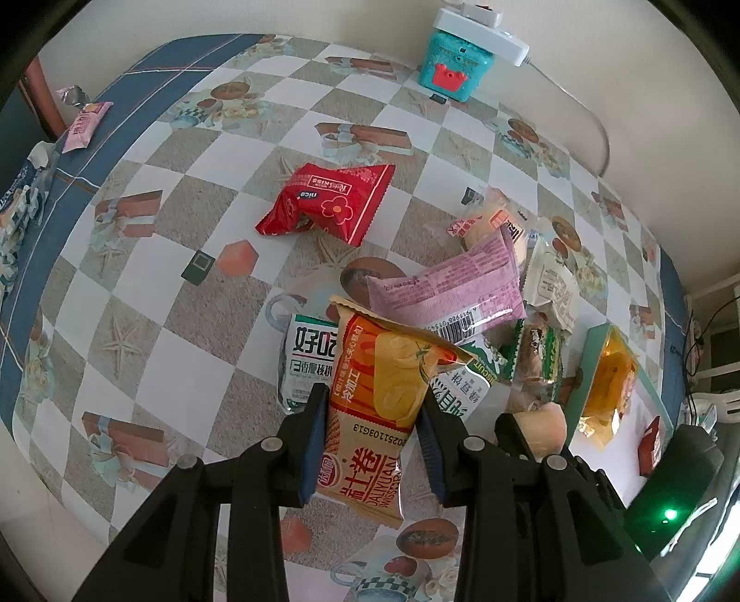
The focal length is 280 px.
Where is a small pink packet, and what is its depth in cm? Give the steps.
Location: (461, 297)
Edge pixels: (437, 265), (465, 340)
Size in pixels = √((465 - 437)² + (340 - 265)²) = 80 px
True size ≈ 4.6 cm
Depth = focal length × true size / size in pixels = 280 × 4.6 / 80 = 16.1 cm
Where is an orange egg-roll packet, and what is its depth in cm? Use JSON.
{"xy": [386, 362], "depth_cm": 10.3}
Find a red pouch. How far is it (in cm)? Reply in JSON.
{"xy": [340, 201], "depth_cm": 16.4}
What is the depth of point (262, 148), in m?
0.215
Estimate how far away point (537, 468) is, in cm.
6.8
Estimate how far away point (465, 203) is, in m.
0.239
